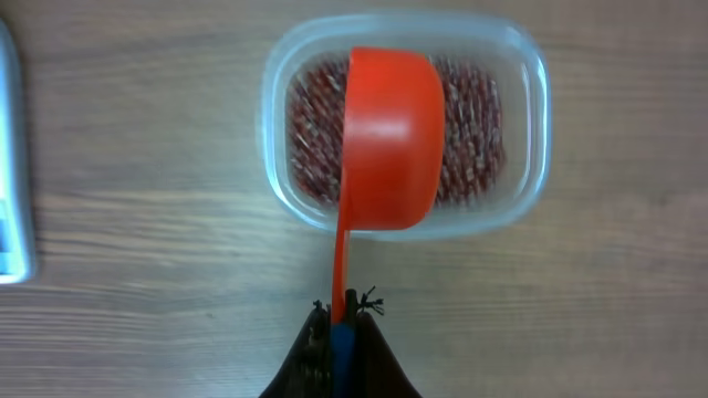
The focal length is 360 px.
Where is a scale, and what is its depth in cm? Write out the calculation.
Location: (16, 215)
Endpoints: (17, 59), (17, 282)
Size in the image = 282 - 59 = 223 px
Physical size ≈ 15.7 cm
Depth = focal length · physical size / size in the image = 360 · 15.7 / 223 = 25.3 cm
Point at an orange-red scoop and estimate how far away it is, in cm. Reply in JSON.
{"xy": [374, 132], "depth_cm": 10.1}
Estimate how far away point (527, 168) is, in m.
0.204
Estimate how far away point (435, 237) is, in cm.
27.2
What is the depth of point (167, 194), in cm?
26.3
